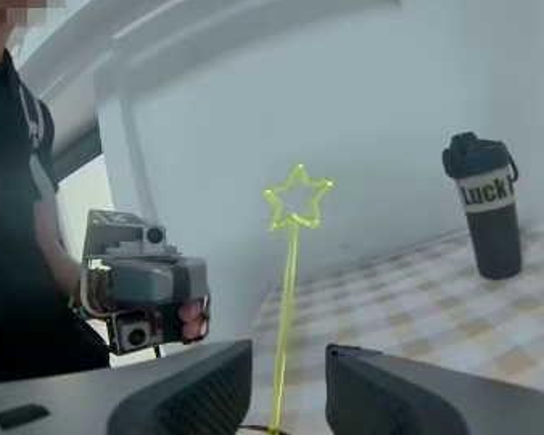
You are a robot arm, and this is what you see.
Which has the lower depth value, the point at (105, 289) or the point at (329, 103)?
That would be the point at (105, 289).
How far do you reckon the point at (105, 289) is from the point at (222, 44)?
About 0.773 m.
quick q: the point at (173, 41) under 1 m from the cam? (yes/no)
Yes.
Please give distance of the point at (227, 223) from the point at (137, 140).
I get 0.423 m.
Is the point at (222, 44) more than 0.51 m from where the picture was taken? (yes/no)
Yes.
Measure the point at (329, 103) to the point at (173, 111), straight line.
About 0.479 m apart.
